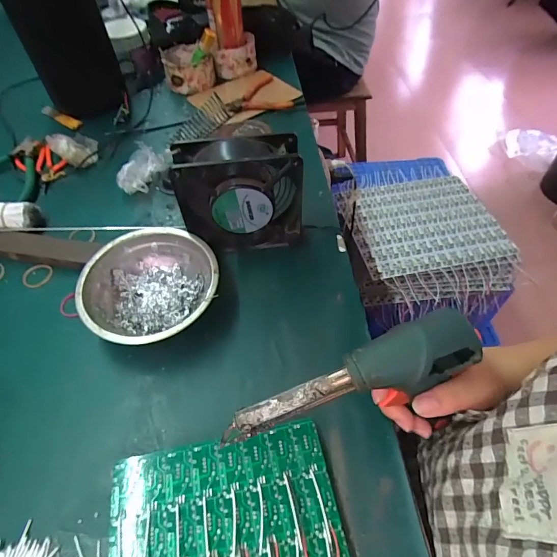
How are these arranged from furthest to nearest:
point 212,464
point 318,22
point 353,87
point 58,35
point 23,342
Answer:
point 353,87 → point 318,22 → point 58,35 → point 23,342 → point 212,464

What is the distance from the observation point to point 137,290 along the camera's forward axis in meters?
0.379

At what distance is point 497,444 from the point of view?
0.758 feet

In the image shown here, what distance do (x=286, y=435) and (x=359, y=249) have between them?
1.625 ft

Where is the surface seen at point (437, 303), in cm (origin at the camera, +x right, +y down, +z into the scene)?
(32.2, 5.1, 75.1)

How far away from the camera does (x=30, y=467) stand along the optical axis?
286 millimetres

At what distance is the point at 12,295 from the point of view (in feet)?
1.276

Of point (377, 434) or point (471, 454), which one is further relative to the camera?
point (377, 434)

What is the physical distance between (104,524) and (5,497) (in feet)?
0.264

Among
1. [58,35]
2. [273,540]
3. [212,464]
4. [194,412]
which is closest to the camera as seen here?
[273,540]

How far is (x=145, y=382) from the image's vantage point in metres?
0.328

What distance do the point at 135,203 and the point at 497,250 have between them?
2.146ft

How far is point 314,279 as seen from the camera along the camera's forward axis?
0.390 meters

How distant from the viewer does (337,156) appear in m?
2.183

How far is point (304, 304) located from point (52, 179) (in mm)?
391

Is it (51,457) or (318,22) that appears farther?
(318,22)

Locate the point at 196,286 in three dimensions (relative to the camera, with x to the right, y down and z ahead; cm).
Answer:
(-8.4, 0.9, 38.0)

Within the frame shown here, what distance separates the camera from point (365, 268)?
2.326 feet

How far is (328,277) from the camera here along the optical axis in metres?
0.391

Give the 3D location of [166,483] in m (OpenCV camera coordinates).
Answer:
(-0.080, 0.147, 0.267)

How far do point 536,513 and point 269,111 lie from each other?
58.6 cm

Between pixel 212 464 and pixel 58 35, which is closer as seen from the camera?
pixel 212 464

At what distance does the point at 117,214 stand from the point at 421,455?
43.0cm
